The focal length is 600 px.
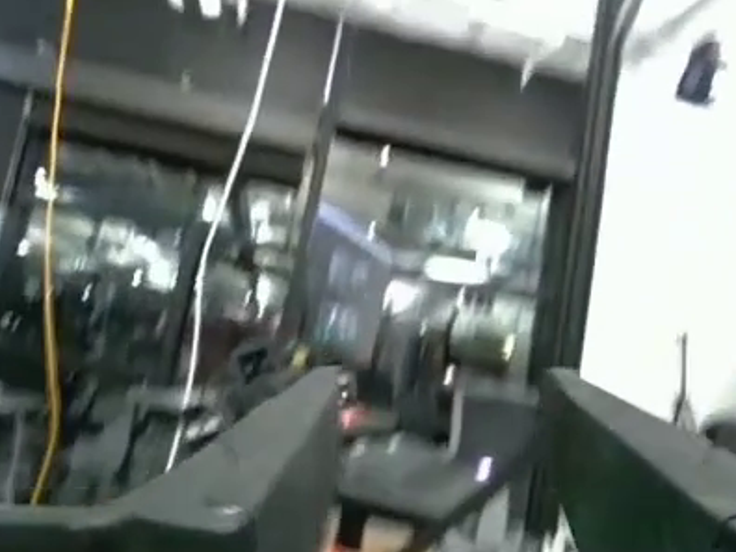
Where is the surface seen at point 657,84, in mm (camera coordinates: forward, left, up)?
(2746, -1326, 877)

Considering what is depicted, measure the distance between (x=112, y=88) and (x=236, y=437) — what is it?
3.53 metres

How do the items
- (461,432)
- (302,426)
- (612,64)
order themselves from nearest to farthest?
(302,426) → (612,64) → (461,432)

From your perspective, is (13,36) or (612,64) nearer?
(612,64)

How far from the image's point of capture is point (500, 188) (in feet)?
12.72

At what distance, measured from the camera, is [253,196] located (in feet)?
11.37

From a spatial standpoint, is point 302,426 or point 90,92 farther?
point 90,92

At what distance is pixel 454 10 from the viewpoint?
327.1 cm

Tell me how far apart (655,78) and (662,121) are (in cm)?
20.9

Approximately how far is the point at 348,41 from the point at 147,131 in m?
1.23

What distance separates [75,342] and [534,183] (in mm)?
2880

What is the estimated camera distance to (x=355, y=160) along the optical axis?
3.69 m

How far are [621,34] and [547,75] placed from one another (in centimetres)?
305.9

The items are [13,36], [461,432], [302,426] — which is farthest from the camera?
[13,36]

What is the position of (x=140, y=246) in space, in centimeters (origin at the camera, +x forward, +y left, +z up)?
(337.9, 126.9, 16.4)

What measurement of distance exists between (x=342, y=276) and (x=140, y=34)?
2.41m

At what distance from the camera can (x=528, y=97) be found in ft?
12.09

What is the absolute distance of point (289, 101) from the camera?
340.1cm

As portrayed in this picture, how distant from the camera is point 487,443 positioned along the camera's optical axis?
88.60 inches

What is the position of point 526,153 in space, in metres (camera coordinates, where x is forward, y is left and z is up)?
(3.675, -0.972, 0.747)

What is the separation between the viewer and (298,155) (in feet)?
11.20

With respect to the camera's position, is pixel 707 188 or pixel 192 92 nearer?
pixel 707 188

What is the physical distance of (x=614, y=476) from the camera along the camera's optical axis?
3.08 inches
